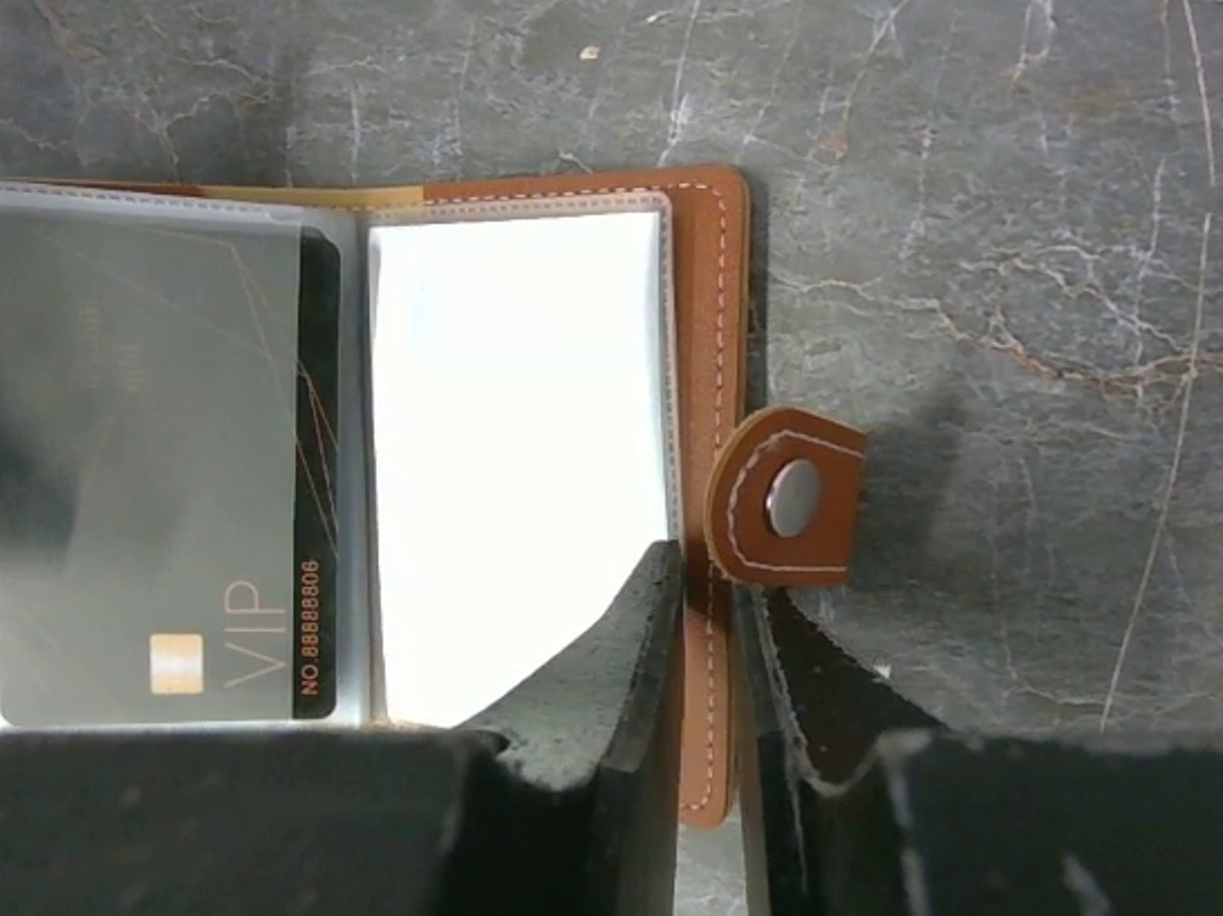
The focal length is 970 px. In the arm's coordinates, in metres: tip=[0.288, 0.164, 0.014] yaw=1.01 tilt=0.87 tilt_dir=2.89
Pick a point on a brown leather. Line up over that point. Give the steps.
Brown leather: at (780, 437)
Where the gripper would land: (725, 551)
Error right in the picture ≈ 0.014 m
Error up in the picture ≈ 0.019 m
Picture right, in the arm's axes = (cos(yaw), sin(yaw)) = (cos(1.01), sin(1.01)) = (0.532, 0.847)
Picture up, in the arm's axes = (-sin(yaw), cos(yaw)) = (-0.847, 0.532)
Move = error right · picture right + error up · picture up = 0.014 · (0.532, 0.847) + 0.019 · (-0.847, 0.532) = (-0.009, 0.022) m
Target = tip + move = (0.288, 0.164) + (-0.009, 0.022) = (0.279, 0.186) m
Distance to move = √((-0.009)² + 0.022²) = 0.024 m
Already lined up (within 0.02 m)? 0.024 ≥ 0.02, so no
